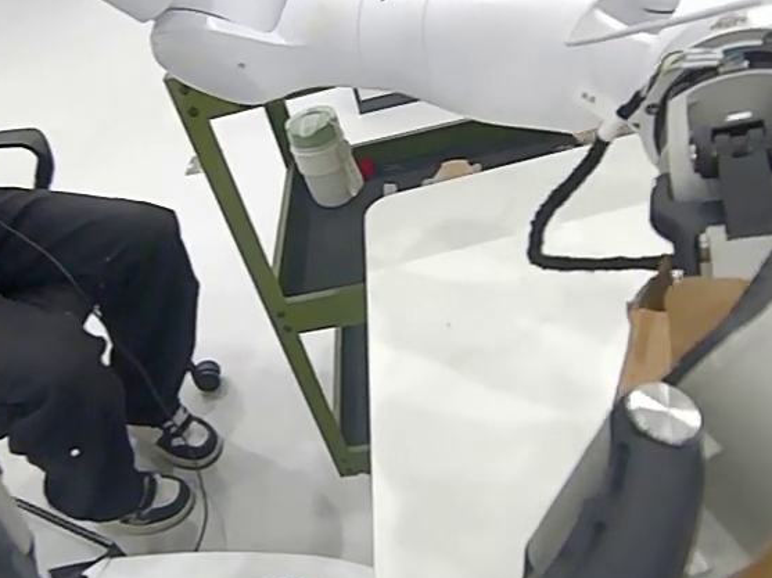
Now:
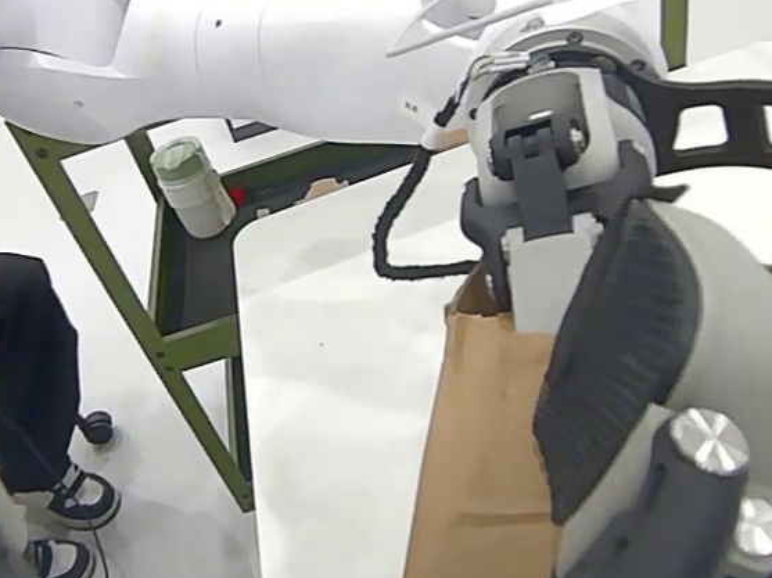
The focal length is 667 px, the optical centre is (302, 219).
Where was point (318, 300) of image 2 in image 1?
[446, 279]
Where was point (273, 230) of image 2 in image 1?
[403, 206]
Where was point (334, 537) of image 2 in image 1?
[446, 513]
